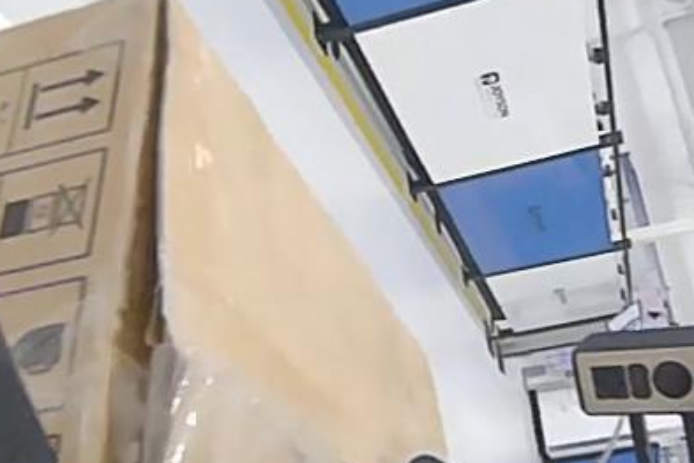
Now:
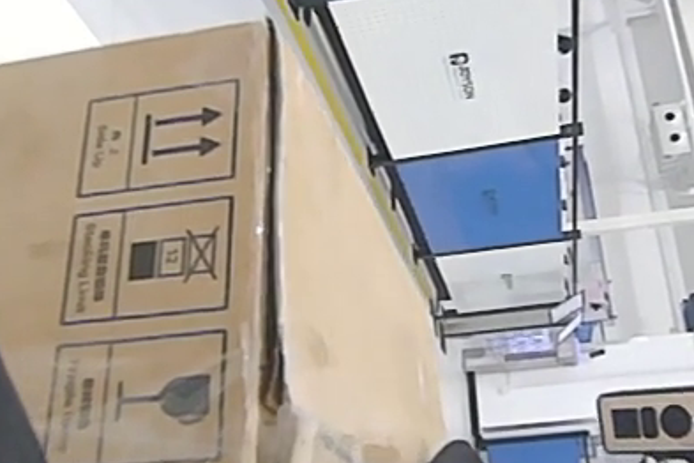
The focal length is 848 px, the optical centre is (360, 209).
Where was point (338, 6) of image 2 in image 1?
[365, 37]
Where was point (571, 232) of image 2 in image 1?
[622, 241]
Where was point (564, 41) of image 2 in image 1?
[594, 51]
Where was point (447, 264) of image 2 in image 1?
[499, 283]
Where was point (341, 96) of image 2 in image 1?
[374, 122]
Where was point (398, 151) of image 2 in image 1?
[438, 175]
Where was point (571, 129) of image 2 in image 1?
[611, 139]
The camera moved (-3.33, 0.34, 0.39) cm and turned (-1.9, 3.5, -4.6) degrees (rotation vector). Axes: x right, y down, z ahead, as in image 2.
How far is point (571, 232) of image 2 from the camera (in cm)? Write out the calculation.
In image 1: (622, 241)
Lens distortion: small
With the camera's turn undone = (622, 241) rotated by (1.9, -3.5, 4.6) degrees = (564, 231)
Shift in x = 564 - 571 = -7 px, too small to triangulate
Depth: about 505.6 cm
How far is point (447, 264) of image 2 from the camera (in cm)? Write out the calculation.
In image 1: (499, 283)
Lens distortion: small
With the camera's turn undone = (499, 283) rotated by (1.9, -3.5, 4.6) degrees = (441, 263)
Shift in x = 441 - 447 = -6 px, too small to triangulate
Depth: about 527.3 cm
